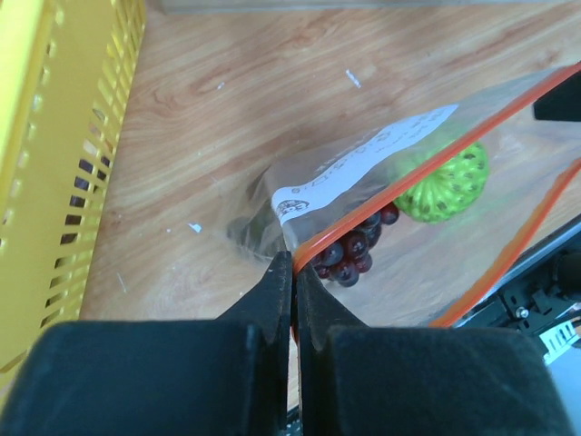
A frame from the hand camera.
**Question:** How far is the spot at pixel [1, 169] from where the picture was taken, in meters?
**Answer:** roughly 0.155 metres

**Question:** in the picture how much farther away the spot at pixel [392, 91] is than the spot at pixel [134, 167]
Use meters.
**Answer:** roughly 0.059 metres

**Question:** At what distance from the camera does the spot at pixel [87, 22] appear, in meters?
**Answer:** roughly 0.225 metres

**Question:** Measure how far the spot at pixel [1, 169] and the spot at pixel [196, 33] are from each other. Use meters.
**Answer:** roughly 0.302 metres

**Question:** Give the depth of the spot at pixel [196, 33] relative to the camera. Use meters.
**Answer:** roughly 0.392 metres

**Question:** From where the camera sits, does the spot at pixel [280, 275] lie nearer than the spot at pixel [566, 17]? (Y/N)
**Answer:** Y

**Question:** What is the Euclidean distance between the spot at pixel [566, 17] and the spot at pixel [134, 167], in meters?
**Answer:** roughly 0.600 metres

